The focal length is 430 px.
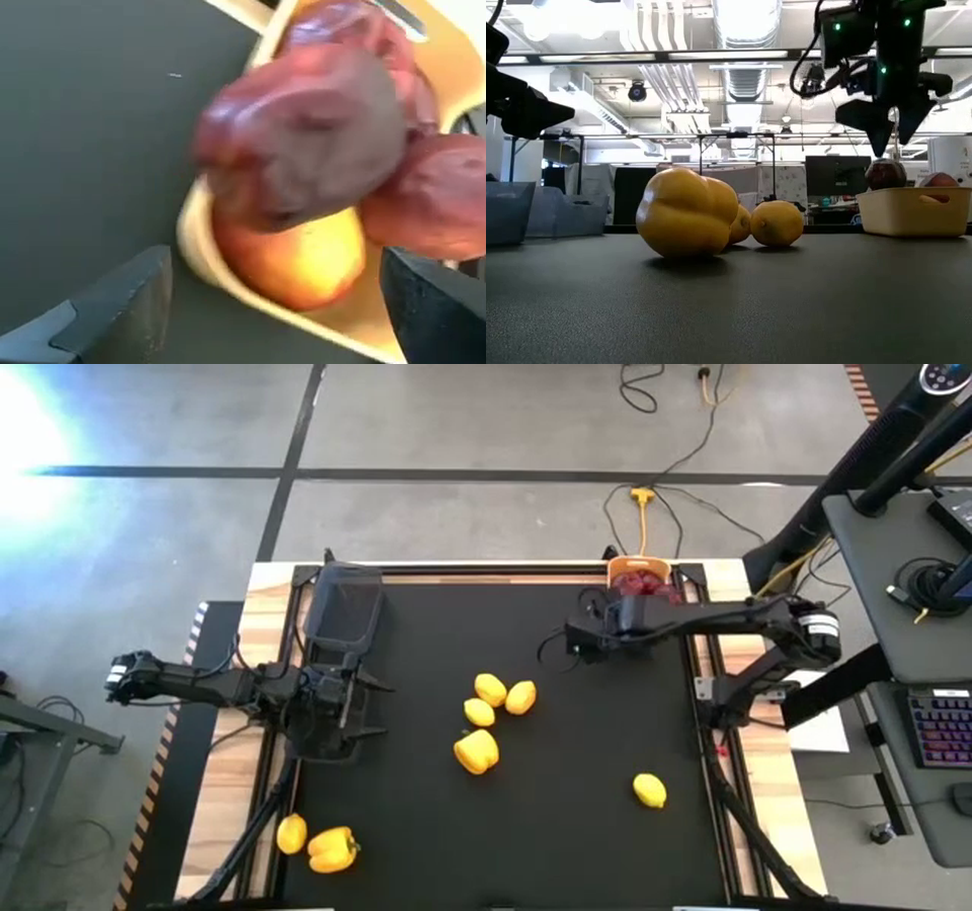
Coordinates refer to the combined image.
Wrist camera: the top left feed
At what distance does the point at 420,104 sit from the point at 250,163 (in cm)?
13.7

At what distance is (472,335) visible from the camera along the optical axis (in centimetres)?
7.0

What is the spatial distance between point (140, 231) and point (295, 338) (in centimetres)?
12.5

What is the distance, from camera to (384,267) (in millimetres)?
105

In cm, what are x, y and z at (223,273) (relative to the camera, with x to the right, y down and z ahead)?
(-0.9, 4.1, 18.9)

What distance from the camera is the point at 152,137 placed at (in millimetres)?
274

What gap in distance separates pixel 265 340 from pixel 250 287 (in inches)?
2.95

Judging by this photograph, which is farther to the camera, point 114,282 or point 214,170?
point 214,170

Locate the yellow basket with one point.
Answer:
[211, 258]

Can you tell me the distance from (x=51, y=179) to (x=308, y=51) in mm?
158

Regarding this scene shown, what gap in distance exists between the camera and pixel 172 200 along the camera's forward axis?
0.270 metres

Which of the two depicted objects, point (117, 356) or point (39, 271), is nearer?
point (117, 356)

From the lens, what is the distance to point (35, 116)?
0.814 feet

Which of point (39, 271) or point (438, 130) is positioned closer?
point (39, 271)

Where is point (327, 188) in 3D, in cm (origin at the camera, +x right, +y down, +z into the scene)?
(3.7, 0.3, 18.6)

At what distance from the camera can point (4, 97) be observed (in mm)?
244

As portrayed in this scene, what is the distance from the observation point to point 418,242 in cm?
22.4

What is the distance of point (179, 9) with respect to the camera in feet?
0.994

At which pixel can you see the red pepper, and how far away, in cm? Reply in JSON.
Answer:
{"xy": [301, 135], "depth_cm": 17.7}
